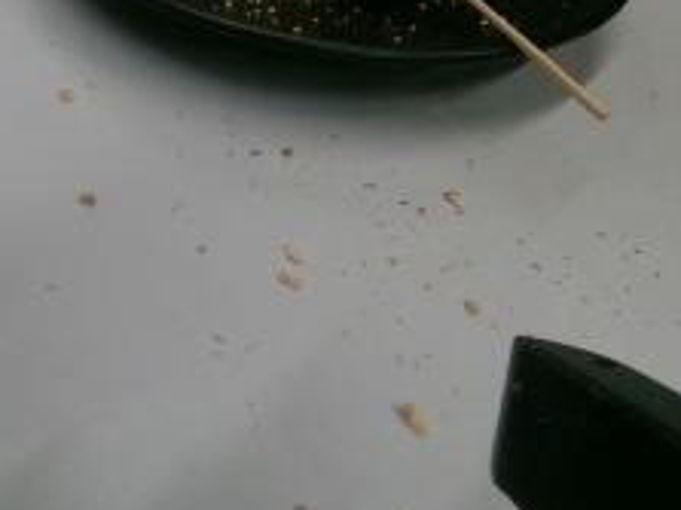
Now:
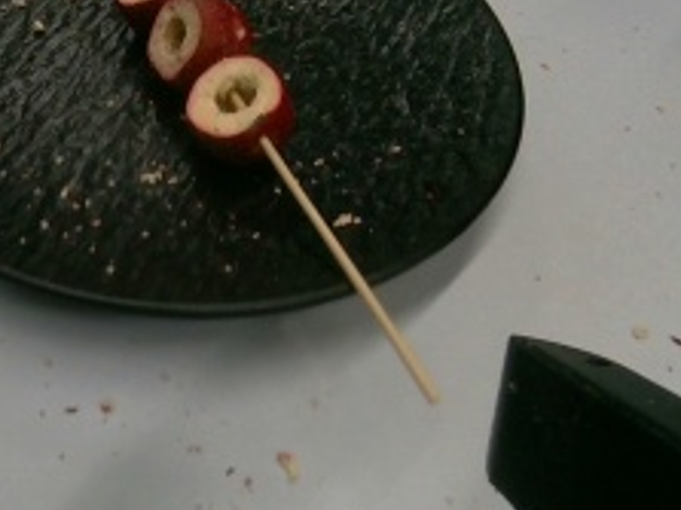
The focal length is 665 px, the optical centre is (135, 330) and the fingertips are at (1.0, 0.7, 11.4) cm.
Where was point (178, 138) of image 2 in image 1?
out of view
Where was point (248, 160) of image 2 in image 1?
out of view
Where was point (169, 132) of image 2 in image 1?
out of view
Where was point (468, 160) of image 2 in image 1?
out of view
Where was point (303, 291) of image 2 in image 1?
[465, 50]
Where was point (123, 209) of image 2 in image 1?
[291, 7]
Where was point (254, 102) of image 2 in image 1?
out of view
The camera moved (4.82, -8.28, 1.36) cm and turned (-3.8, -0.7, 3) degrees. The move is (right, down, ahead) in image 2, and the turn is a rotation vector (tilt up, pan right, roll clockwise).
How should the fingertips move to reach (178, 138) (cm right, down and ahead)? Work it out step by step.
Same point in image 1: out of view, so can't triangulate
Depth ≈ 20.3 cm
Right of the camera = (x - centre x) · depth / focal length = (178 - 135) · 20.3 / 665 = 1.3 cm
Down from the camera = (y - centre y) · depth / focal length = (138 - 330) · 20.3 / 665 = -5.9 cm
From the fingertips = (right, down, depth) - fingertips = (1.3, -5.9, 20.3) - (1.0, 0.7, 11.4) = (0.3, -6.6, 8.9) cm
Between the fingers? no
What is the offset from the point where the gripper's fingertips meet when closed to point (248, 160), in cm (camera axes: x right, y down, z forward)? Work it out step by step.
Same point in image 1: out of view, so can't triangulate
Depth ≈ 18.7 cm
Right of the camera = (x - centre x) · depth / focal length = (248 - 135) · 18.7 / 665 = 3.2 cm
Down from the camera = (y - centre y) · depth / focal length = (160 - 330) · 18.7 / 665 = -4.8 cm
From the fingertips = (right, down, depth) - fingertips = (3.2, -4.8, 18.7) - (1.0, 0.7, 11.4) = (2.2, -5.5, 7.3) cm
Between the fingers? no
